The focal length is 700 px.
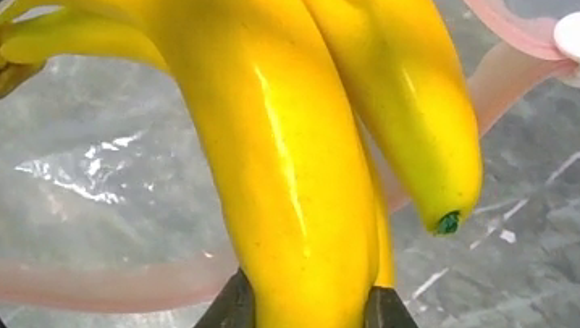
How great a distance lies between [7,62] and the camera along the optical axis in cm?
22.0

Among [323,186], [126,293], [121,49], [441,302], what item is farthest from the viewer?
[126,293]

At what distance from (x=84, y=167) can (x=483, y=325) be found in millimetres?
249

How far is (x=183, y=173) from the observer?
0.415 metres

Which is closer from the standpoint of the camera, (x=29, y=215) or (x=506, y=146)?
(x=506, y=146)

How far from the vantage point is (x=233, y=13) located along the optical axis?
144 millimetres

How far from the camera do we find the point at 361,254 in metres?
0.134

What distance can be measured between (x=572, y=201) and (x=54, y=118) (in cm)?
30.6

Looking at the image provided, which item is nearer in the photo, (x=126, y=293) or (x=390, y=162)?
(x=390, y=162)

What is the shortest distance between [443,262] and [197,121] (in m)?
0.262

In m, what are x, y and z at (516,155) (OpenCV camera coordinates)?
(0.125, -0.004, 0.380)

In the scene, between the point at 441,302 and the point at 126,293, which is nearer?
the point at 441,302

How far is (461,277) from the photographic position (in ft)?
1.228

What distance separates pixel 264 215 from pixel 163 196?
0.959 ft

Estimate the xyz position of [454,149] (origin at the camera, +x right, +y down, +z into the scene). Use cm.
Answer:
(3.4, -0.3, 14.5)

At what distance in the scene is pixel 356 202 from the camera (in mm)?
137

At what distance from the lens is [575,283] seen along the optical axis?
0.362m

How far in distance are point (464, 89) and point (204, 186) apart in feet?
0.904

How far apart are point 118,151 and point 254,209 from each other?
1.011ft

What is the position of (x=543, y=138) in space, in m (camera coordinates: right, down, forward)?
(0.140, -0.014, 0.378)

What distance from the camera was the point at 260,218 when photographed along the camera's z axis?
0.132 m

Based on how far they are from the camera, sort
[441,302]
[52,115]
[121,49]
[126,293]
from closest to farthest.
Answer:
1. [121,49]
2. [441,302]
3. [126,293]
4. [52,115]

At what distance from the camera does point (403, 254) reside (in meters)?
0.382
